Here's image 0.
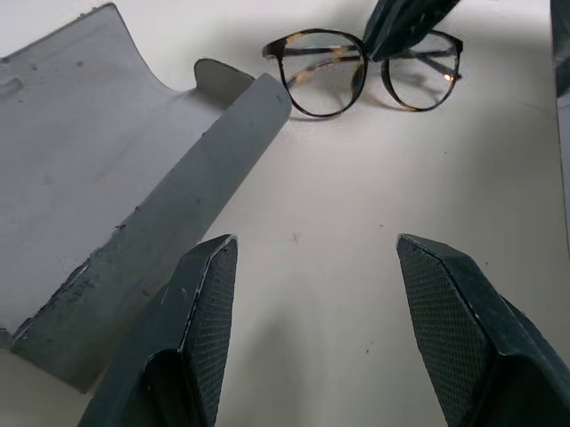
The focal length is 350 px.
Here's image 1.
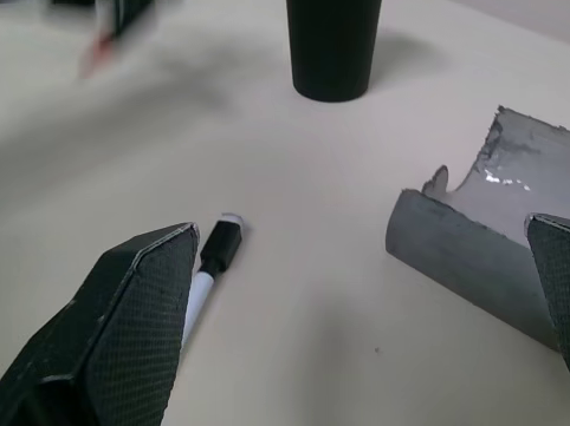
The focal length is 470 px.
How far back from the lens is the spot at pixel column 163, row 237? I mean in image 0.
I'd estimate 127 millimetres.
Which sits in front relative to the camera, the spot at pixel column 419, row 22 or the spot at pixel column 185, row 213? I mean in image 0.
The spot at pixel column 185, row 213 is in front.
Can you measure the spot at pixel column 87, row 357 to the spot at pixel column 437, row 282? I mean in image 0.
About 102 millimetres, straight-line.
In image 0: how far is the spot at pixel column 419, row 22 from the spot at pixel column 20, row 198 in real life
About 225 millimetres apart.
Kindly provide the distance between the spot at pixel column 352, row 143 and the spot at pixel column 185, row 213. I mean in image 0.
Roughly 105 millimetres.
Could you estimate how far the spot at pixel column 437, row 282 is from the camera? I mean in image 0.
Close to 77 millimetres.
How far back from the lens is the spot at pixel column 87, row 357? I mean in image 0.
Looks like 106 millimetres.
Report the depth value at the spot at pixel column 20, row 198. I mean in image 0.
It's 157 millimetres away.
